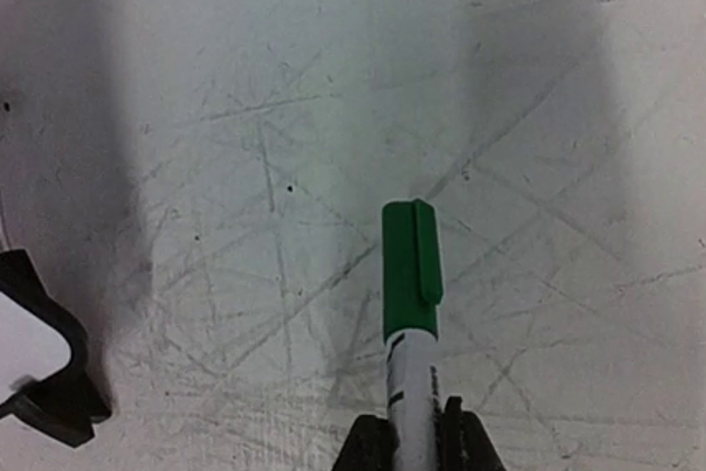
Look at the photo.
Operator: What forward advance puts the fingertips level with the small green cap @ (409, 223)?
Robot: 47 millimetres along the approach axis.
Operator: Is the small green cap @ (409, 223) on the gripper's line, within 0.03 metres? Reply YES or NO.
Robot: YES
